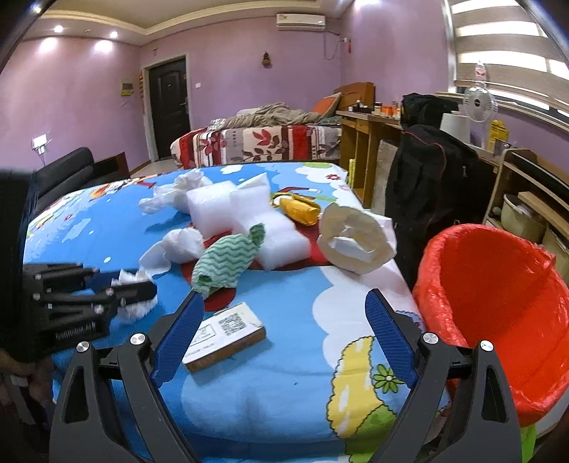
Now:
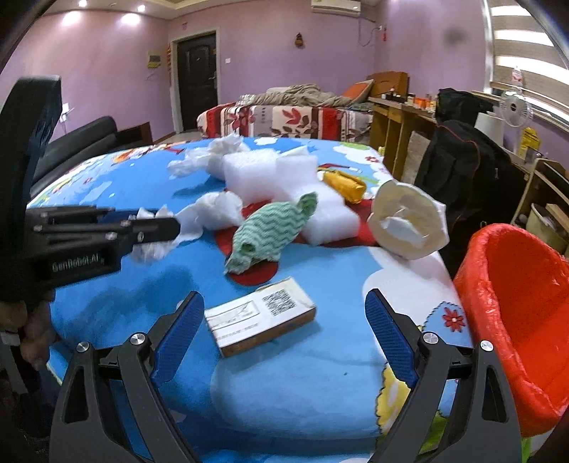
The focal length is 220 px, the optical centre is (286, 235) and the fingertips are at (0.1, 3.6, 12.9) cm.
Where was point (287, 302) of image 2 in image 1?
[239, 323]
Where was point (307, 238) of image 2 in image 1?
[261, 265]
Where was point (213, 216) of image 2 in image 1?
[177, 252]
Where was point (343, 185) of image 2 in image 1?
[296, 210]
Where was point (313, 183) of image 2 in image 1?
[265, 213]
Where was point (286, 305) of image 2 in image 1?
[237, 326]
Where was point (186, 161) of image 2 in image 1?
[154, 199]
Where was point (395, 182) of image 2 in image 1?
[339, 203]
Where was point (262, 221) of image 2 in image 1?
[217, 254]
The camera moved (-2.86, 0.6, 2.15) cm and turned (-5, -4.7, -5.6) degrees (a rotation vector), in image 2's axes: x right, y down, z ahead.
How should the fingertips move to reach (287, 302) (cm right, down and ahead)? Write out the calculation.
Same point in image 1: (239, 323)
Lens distortion: too large to triangulate
Estimated depth: about 13.7 cm
Right of the camera = (x - centre x) * depth / focal length = (287 - 286) * 13.7 / 220 = 0.1 cm
Down from the camera = (y - centre y) * depth / focal length = (302 - 235) * 13.7 / 220 = 4.2 cm
Offset = (right, down, depth) - fingertips = (0.1, 4.2, 13.7) - (0.1, 3.6, 12.9) = (0.0, 0.6, 0.8) cm
Between the fingers? maybe
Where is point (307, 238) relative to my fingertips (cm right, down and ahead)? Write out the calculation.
Same point in image 1: (261, 265)
Lens distortion: small
Without the rotation = (261, 265) rotated by (5, 4.7, 5.6) degrees = (277, 244)
Shift in x = 277 - 307 = -30 px
Pixels from centre = 277 - 286 = -9 px
Depth = (focal length * move right - pixels from centre * move ahead) / shift = (220 * (-2.86) - (-9) * 2.15) / (-30) = (-629.2 - (-19.35)) / (-30) = -609.85 / (-30) = 20.3 cm
Right of the camera = (x - centre x) * depth / focal length = (307 - 286) * 20.3 / 220 = 1.9 cm
Down from the camera = (y - centre y) * depth / focal length = (238 - 235) * 20.3 / 220 = 0.3 cm
Offset = (right, down, depth) - fingertips = (1.9, 0.3, 20.3) - (0.1, 3.6, 12.9) = (1.8, -3.3, 7.4) cm
Between the fingers? no
